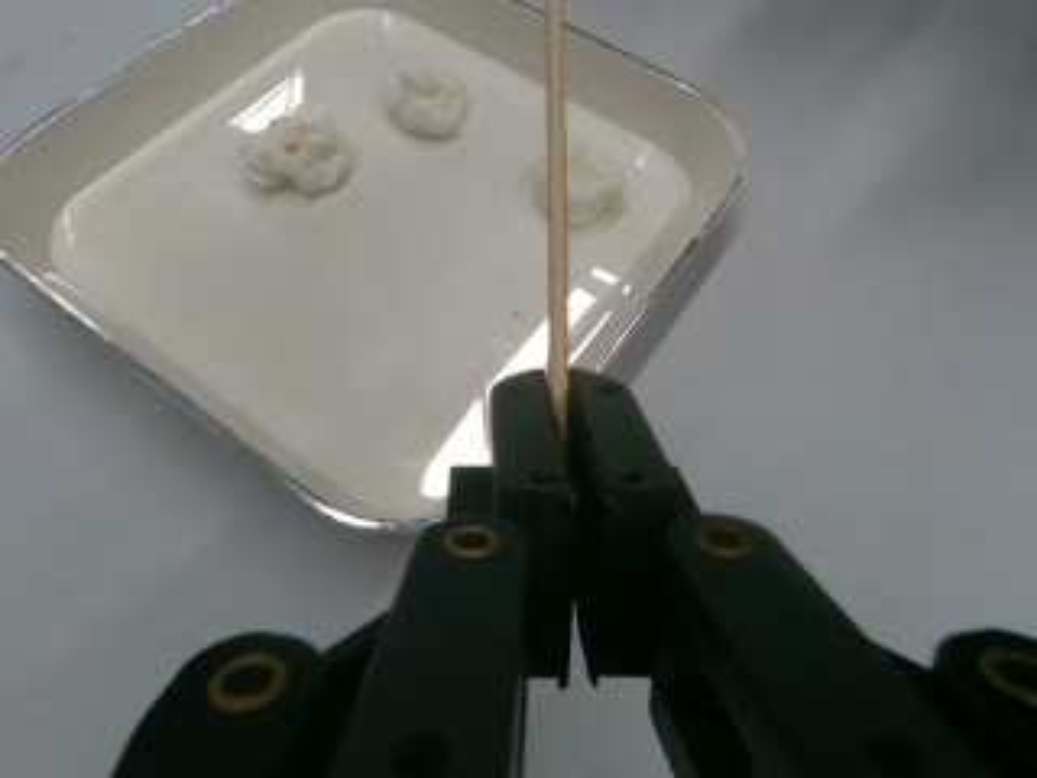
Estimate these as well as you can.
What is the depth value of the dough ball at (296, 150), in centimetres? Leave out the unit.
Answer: 18.3
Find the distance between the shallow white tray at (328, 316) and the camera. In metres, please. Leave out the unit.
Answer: 0.172
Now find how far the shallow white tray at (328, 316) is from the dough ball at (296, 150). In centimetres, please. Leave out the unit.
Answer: 4.7
